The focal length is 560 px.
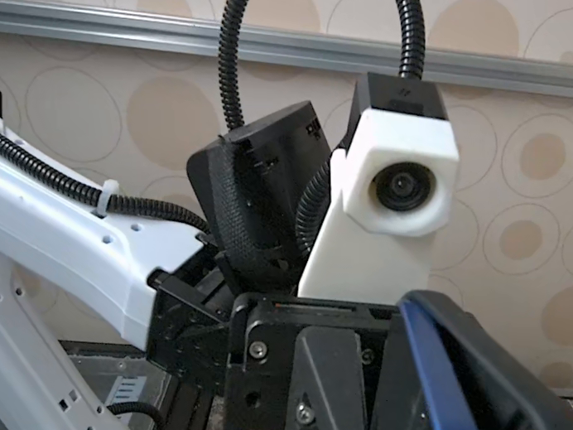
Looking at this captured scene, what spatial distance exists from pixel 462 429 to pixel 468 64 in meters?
0.573

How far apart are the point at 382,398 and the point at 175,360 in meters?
0.204

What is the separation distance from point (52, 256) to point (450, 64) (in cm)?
43.8

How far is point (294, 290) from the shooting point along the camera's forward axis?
0.282 meters

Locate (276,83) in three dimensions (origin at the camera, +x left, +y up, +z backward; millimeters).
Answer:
(4, 137, -653)

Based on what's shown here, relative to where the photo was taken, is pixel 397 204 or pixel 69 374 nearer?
pixel 397 204

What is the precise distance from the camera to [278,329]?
0.197 metres

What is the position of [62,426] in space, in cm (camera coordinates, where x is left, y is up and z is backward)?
(16.7, -15.4, -45.3)

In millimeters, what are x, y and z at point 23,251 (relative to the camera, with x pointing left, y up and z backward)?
(150, -22, -360)

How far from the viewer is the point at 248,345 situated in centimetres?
20.0

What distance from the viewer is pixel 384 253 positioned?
7.88 inches

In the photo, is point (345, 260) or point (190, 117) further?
point (190, 117)

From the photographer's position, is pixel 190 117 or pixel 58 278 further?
pixel 190 117

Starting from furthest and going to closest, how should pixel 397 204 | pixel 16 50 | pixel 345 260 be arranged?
pixel 16 50, pixel 345 260, pixel 397 204

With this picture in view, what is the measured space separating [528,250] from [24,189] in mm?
601

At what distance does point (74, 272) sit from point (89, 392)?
0.569 ft

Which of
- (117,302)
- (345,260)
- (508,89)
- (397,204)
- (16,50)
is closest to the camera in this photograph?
(397,204)

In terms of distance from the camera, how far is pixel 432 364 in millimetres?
103

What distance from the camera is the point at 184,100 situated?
0.674 metres

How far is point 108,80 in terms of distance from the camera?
0.673 metres

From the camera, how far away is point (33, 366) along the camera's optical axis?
0.444 meters

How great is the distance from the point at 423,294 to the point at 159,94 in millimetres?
587

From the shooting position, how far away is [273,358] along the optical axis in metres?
0.201
